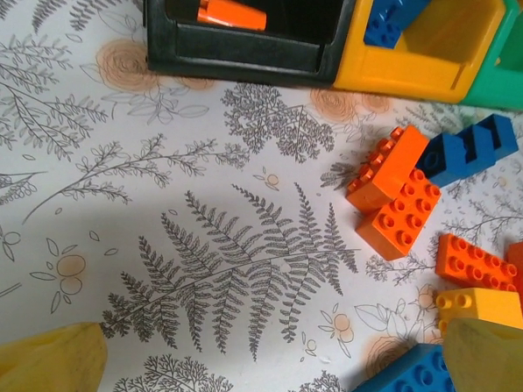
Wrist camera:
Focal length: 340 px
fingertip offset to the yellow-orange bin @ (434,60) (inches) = 5 right, 2 up, 8 forward
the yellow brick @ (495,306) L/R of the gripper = right
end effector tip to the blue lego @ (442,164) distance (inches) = 8
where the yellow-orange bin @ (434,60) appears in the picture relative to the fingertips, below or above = above
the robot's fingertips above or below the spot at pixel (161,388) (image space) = above
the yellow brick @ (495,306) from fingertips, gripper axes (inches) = 6 right, 3 down, 4 forward
